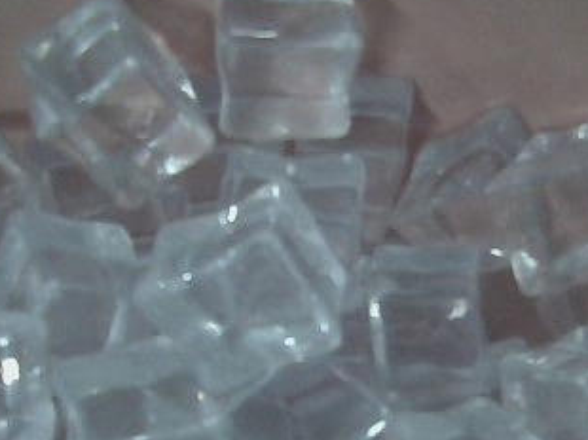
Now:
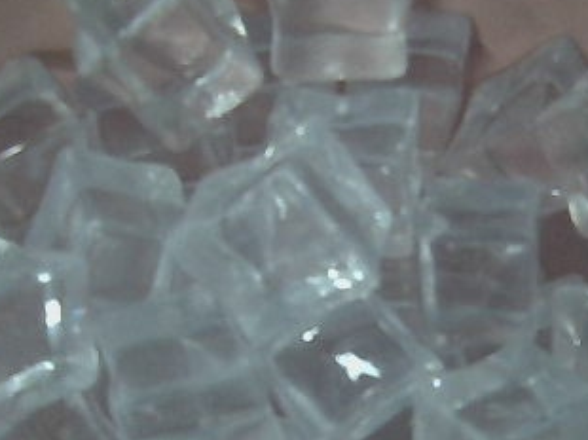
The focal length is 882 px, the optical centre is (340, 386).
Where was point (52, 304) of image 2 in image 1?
[9, 363]
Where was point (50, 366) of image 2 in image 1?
[6, 425]
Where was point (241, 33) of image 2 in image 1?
[191, 96]
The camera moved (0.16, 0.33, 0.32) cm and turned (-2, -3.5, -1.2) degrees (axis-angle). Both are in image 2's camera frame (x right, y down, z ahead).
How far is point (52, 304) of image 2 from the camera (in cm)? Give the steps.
Same point in image 1: (9, 363)
Lens distortion: small
Without the rotation = (9, 363) rotated by (2, 3.5, 1.2) degrees = (70, 327)
Shift in y = 327 - 304 = 23 px
Pixels from centre = 327 - 386 = -59 px
Depth = (focal length * move down - pixels from centre * move ahead) / shift = (882 * 0.33 - (-59) * 0.32) / 23 = (291.06 - (-18.88)) / 23 = 309.94 / 23 = 13.5 cm
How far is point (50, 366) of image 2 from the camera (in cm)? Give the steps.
Same point in image 1: (6, 425)
Lens distortion: small
Without the rotation = (6, 425) rotated by (2, 3.5, 1.2) degrees = (66, 387)
Shift in y = 387 - 366 = 21 px
Pixels from centre = 387 - 386 = 1 px
Depth = (focal length * move down - pixels from centre * move ahead) / shift = (882 * 0.33 - 1 * 0.32) / 21 = (291.06 - 0.32) / 21 = 290.74 / 21 = 13.8 cm
